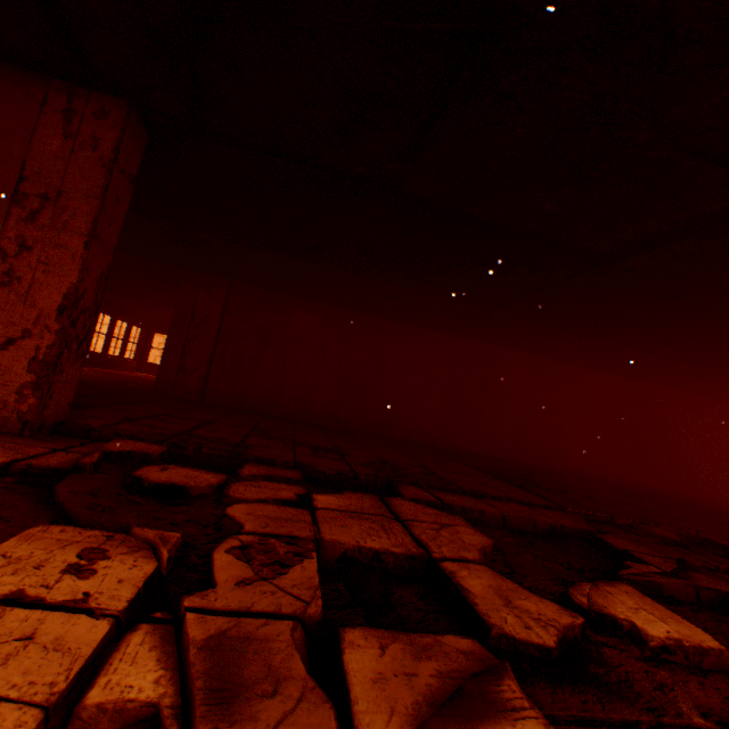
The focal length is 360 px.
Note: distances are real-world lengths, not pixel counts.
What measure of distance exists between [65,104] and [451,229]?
352 centimetres

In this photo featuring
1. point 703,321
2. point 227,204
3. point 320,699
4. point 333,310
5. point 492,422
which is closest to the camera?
point 320,699

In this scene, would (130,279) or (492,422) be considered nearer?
(492,422)

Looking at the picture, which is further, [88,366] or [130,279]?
[88,366]

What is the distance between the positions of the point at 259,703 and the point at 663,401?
12313mm

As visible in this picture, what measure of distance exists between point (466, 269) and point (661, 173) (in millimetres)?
2376

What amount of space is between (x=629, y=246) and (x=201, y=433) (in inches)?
186

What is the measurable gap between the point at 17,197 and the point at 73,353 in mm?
1231

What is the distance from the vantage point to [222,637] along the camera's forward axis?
0.97 m

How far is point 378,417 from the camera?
27.3 feet

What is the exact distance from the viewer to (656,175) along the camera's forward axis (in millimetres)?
2646

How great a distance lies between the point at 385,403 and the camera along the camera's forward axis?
27.4 feet

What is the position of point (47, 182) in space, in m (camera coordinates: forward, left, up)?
(2.82, 2.46, 1.41)

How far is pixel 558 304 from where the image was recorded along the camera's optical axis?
5445 millimetres

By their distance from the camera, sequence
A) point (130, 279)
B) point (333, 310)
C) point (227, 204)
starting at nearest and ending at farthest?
point (227, 204) < point (333, 310) < point (130, 279)

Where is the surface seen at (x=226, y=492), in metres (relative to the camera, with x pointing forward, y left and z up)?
(2.22, 0.84, -0.78)

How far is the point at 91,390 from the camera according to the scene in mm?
5648

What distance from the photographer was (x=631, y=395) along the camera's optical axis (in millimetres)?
9680

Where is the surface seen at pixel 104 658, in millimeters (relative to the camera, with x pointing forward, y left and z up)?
(939, 671, -759)

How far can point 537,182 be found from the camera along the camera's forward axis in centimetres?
299

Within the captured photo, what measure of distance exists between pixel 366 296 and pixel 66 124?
15.8 feet

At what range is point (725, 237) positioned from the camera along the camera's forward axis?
3146 mm

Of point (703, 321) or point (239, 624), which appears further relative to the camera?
point (703, 321)
